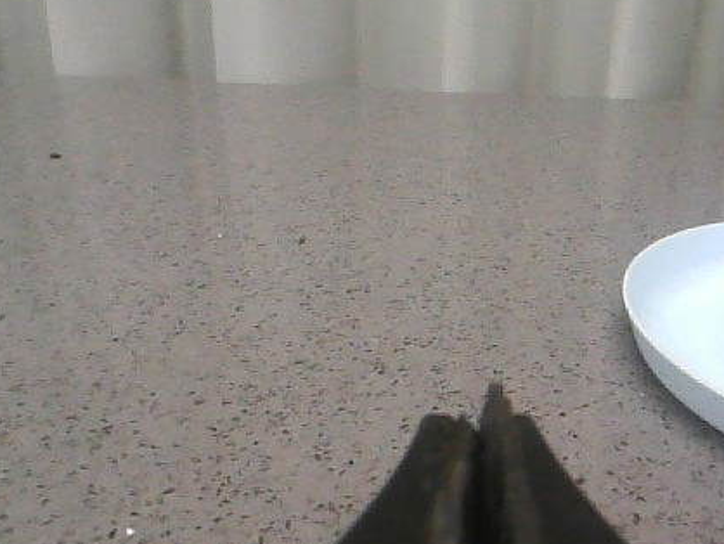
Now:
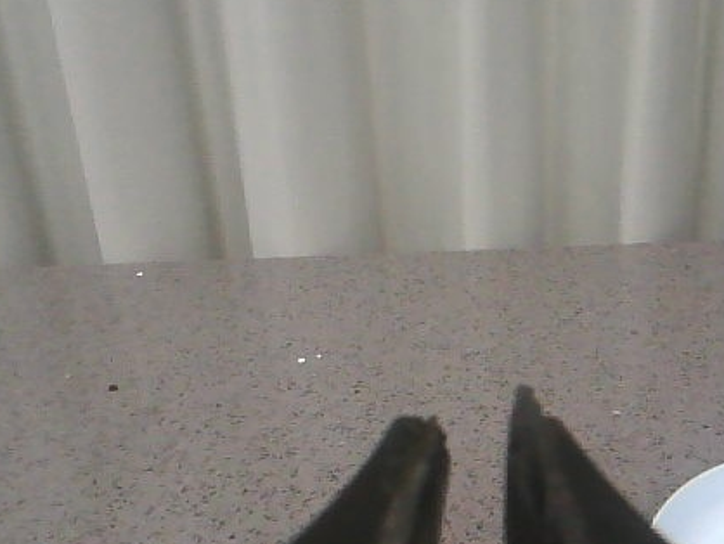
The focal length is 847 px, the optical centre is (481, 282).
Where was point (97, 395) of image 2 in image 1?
[35, 158]
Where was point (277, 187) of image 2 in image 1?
[248, 1]
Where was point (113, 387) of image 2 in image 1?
[53, 154]
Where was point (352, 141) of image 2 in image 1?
out of view
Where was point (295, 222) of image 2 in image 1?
[264, 42]
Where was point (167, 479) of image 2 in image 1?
[105, 220]
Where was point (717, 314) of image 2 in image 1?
[705, 151]
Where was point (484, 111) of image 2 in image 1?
out of view
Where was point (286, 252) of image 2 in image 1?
[253, 75]
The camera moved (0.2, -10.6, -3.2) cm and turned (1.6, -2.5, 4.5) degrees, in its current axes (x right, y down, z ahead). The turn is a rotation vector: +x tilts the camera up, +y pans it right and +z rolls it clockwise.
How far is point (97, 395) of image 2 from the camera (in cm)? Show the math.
Same point in image 1: (35, 158)
Lens distortion: small
With the camera's turn undone = (35, 158) rotated by (-1.6, 2.5, -4.5) degrees = (75, 217)
Shift in y = 217 - 395 = -178 px
Pixels from centre = 217 - 282 = -65 px
Depth = (focal length * move down - pixels from centre * move ahead) / shift = (847 * (-10.6) - (-65) * (-3.2)) / (-178) = (-8978.2 - 208) / (-178) = -9186.2 / (-178) = 51.6 cm
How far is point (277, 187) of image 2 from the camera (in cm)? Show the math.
Same point in image 1: (248, 1)
Lens distortion: small
With the camera's turn undone = (248, 1) rotated by (-1.6, 2.5, -4.5) degrees = (269, 47)
Shift in y = 47 - 187 = -140 px
Pixels from centre = 47 - 282 = -235 px
Depth = (focal length * move down - pixels from centre * move ahead) / shift = (847 * (-10.6) - (-235) * (-3.2)) / (-140) = (-8978.2 - 752) / (-140) = -9730.2 / (-140) = 69.5 cm
